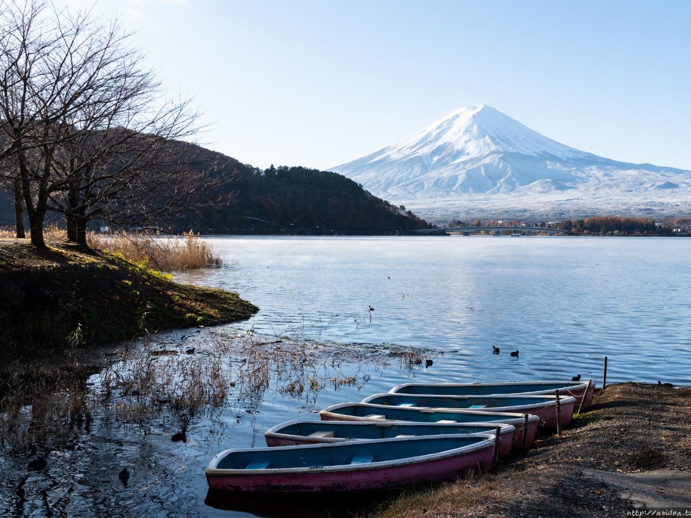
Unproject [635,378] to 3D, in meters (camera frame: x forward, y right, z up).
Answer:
(16.11, 6.97, -2.86)

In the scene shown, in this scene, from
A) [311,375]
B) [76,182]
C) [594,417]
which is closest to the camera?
[594,417]

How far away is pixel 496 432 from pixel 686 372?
34.1 ft

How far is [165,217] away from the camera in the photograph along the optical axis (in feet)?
75.5

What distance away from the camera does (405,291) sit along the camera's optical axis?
3483cm

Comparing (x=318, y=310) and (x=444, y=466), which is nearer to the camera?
(x=444, y=466)

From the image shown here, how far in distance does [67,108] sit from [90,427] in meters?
7.44

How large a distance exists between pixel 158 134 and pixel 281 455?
1384 centimetres

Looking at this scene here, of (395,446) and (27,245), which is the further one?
(27,245)

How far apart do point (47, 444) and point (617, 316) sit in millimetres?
22868

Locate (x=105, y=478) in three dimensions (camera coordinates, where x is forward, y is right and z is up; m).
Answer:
(9.02, -3.23, -2.97)

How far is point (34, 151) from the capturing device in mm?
18606

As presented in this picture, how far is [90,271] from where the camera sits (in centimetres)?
1891

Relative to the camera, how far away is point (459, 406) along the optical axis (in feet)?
39.7

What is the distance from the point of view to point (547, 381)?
43.3 ft

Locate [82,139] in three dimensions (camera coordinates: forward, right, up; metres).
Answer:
(18.80, -7.39, 3.37)

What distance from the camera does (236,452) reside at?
8.84 metres

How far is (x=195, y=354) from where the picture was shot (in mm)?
16625

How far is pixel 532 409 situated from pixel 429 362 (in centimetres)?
582

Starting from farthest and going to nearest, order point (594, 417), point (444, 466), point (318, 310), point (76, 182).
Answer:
point (318, 310), point (76, 182), point (594, 417), point (444, 466)

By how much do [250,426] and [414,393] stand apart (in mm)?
3188

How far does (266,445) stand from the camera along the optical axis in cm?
1047

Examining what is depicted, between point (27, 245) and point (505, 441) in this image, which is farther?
point (27, 245)
